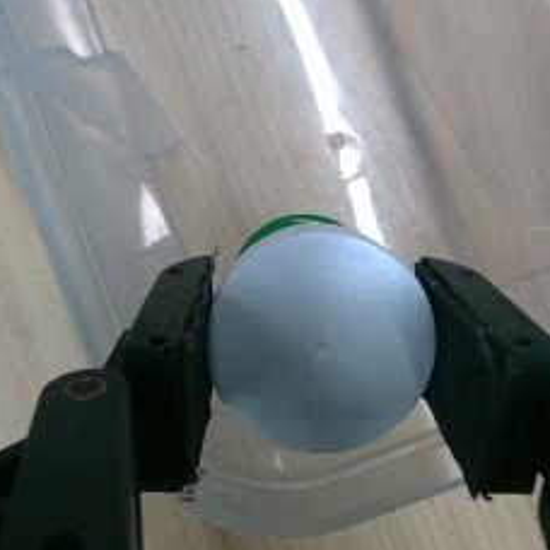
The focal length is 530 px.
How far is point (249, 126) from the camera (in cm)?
19.4
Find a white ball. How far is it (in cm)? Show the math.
Location: (322, 319)
Edge pixels: (219, 290), (420, 391)
Size in the image = √((420 − 219)² + (391 − 290)²) = 225 px
True size ≈ 3.8 cm
Distance from the camera = focal length × true size / size in the image = 530 × 3.8 / 225 = 9.0 cm
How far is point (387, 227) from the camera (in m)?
0.20
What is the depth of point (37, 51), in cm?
19.2
